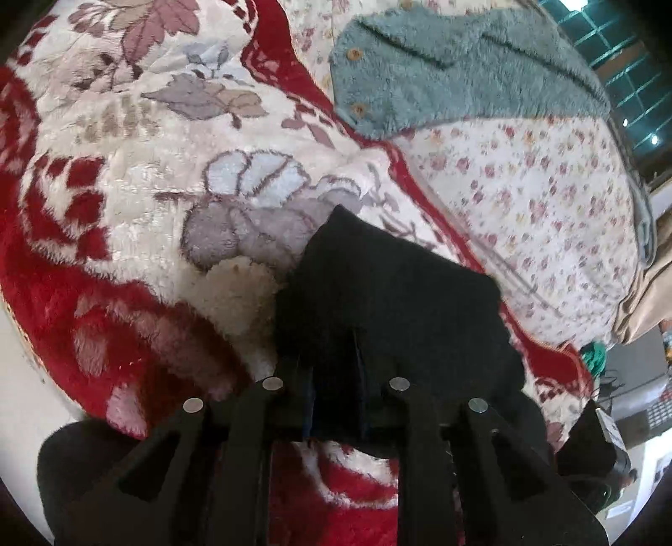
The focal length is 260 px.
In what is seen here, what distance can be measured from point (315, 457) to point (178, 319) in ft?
0.316

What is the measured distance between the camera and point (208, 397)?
0.295 ft

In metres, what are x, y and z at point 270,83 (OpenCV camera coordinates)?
(-0.091, -0.283, 0.297)

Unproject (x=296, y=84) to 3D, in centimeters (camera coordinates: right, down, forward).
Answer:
(-5.9, -31.2, 33.6)

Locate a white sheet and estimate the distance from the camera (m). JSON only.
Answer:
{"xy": [546, 201], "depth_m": 0.413}

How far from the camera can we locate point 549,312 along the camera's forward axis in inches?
19.17

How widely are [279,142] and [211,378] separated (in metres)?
0.200

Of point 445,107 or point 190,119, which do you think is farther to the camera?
point 445,107

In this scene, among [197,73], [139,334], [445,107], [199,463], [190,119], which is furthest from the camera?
[445,107]

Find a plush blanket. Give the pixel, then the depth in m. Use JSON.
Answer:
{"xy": [125, 176], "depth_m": 0.111}

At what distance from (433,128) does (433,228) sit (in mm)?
207

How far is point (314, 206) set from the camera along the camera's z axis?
6.40 inches

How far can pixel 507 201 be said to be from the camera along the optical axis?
414mm

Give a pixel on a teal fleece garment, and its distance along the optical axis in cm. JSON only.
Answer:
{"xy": [441, 72], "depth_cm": 32.5}

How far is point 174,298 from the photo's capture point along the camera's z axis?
4.19 inches

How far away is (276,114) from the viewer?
0.238m

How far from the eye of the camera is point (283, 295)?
12.6 centimetres

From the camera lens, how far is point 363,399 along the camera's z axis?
0.077m

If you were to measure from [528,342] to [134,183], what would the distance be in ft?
2.554

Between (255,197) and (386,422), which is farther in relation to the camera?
(255,197)
